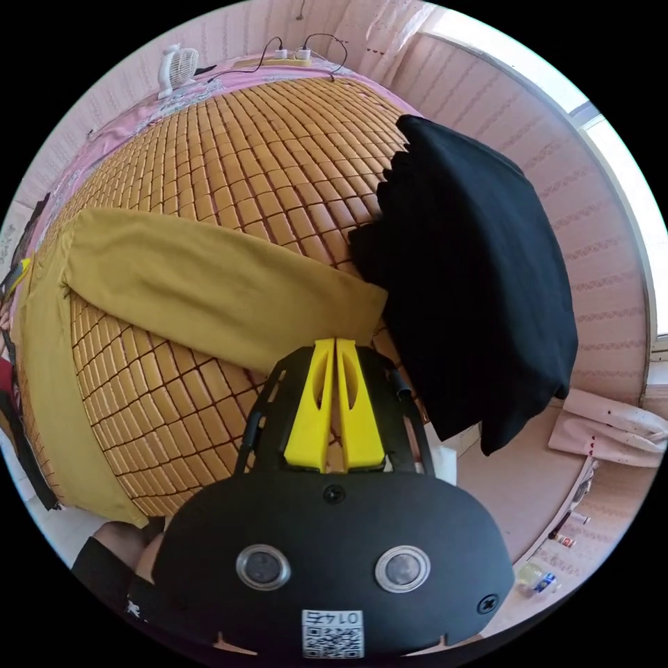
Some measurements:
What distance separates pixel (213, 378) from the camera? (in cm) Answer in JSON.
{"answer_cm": 16.8}
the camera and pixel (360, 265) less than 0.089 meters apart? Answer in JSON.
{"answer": false}
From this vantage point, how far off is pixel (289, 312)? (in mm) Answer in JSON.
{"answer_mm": 181}
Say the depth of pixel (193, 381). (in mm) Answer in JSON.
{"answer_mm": 164}
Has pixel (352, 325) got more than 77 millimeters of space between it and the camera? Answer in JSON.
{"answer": true}
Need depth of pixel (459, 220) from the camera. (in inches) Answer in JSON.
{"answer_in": 4.1}
